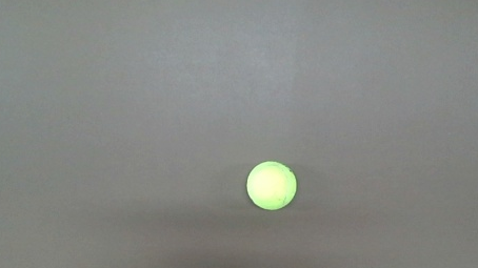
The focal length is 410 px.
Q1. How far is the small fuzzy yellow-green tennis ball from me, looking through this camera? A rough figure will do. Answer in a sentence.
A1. From where the picture was taken, the small fuzzy yellow-green tennis ball is about 21 inches away.

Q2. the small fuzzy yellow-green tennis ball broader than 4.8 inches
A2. No

